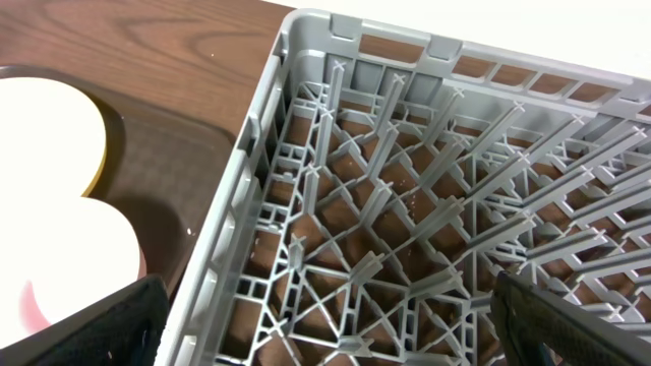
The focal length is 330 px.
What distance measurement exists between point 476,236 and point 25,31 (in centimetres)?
56.0

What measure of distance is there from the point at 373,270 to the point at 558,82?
25.8 cm

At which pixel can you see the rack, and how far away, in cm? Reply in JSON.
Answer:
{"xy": [408, 203], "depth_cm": 32.5}

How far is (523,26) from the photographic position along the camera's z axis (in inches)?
16.30

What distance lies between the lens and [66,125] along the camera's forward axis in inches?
13.02

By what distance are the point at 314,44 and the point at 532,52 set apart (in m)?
0.31

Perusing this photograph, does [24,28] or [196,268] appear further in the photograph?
[24,28]

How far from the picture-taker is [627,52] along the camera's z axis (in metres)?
0.41

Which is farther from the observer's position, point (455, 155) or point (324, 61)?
point (324, 61)

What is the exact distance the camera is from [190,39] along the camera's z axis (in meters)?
0.41

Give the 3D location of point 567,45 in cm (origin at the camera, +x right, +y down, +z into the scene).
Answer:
(31.6, -17.6, 42.1)

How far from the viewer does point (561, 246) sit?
267 millimetres

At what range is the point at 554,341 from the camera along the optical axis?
7.0 centimetres

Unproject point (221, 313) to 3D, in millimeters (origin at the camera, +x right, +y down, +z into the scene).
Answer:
(-76, 100, 247)

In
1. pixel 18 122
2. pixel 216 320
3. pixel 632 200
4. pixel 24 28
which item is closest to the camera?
pixel 216 320

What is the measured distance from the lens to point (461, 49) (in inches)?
12.05

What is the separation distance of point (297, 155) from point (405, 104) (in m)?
0.14

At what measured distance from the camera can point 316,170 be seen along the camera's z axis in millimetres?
313

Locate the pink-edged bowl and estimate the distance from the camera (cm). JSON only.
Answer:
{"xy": [70, 258], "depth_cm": 27.4}
